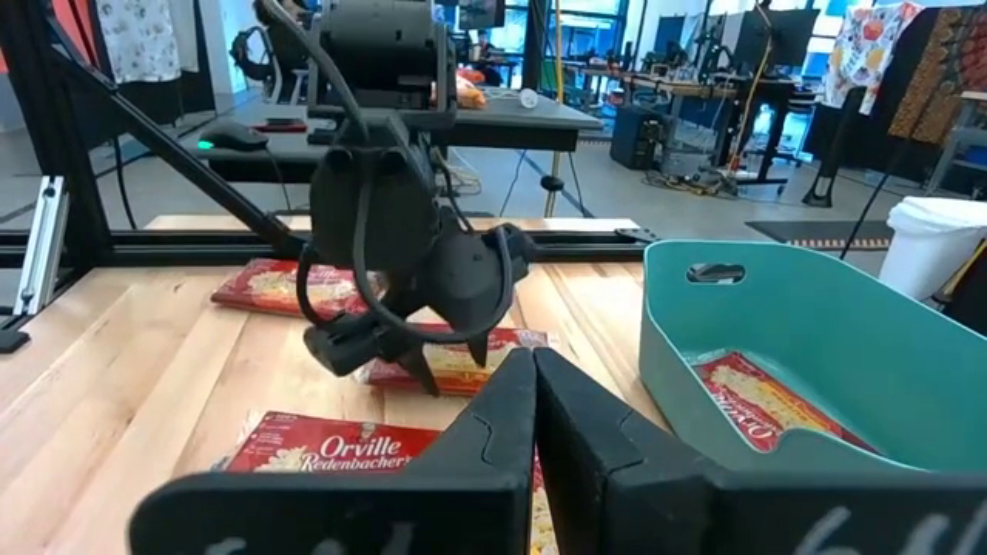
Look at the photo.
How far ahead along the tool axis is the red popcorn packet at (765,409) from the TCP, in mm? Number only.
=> 254
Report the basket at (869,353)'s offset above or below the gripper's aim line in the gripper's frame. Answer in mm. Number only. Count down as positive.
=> 141
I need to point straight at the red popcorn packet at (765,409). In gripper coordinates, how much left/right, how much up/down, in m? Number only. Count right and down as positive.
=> 0.219, 0.191
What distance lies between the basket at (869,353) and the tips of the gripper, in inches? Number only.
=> 16.4
